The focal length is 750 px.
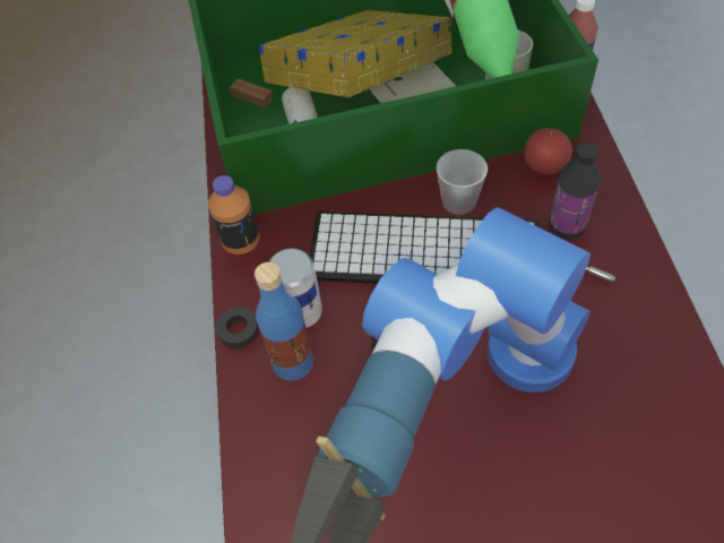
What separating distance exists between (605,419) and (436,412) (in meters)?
0.228

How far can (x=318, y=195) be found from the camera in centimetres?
125.2

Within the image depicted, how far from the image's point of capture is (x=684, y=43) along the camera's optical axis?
2.630 metres

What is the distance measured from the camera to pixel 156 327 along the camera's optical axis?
209.5 cm

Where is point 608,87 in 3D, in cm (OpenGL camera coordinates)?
(83.0, 62.0, -252.8)

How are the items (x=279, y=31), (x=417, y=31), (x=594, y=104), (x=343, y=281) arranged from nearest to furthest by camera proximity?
(x=343, y=281) < (x=417, y=31) < (x=594, y=104) < (x=279, y=31)

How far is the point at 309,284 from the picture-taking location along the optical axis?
3.403ft

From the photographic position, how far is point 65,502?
1827mm

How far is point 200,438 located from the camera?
1901 mm

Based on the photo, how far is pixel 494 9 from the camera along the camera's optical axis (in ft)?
3.882

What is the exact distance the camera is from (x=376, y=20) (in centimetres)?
135.0

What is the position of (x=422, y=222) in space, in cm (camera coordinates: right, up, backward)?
(9.7, 7.9, -119.8)

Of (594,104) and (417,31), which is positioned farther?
(594,104)

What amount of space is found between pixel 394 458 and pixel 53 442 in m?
1.522

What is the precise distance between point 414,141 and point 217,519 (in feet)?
3.522

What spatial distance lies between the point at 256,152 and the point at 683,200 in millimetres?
1574

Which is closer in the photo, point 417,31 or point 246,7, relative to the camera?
point 417,31

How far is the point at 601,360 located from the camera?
1.062 m

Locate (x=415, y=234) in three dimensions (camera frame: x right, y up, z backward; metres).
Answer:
(0.085, 0.058, -1.185)

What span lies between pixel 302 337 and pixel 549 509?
385mm

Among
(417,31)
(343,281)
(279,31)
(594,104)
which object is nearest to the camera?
(343,281)

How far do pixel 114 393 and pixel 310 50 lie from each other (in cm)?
118.5
